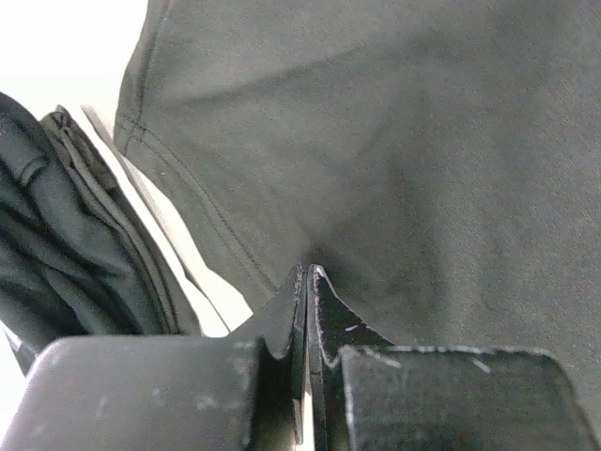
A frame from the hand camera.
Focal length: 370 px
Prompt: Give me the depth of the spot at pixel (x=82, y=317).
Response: 6.8 in.

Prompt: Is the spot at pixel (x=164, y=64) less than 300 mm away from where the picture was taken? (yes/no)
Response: Yes.

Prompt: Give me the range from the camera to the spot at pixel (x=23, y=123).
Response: 7.0 in.

